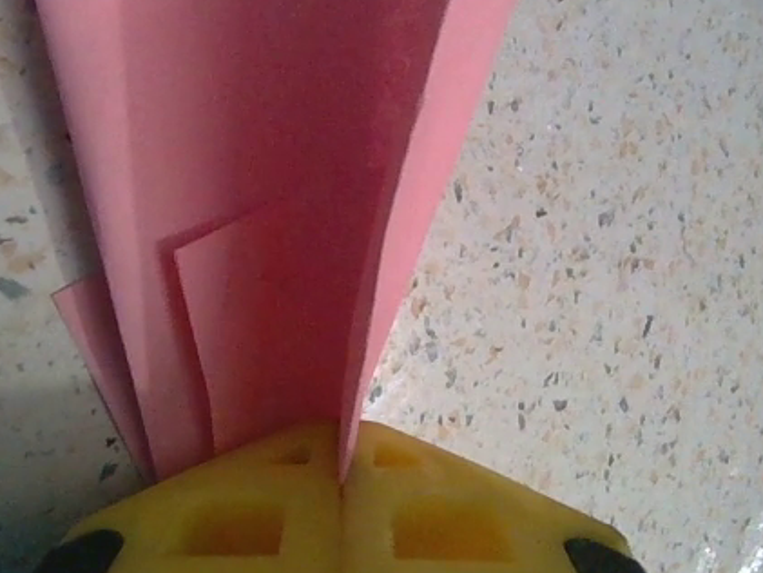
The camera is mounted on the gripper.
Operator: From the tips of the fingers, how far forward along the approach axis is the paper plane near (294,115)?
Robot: 1.9 centimetres
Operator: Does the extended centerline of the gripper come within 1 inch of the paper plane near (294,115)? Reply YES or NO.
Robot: NO
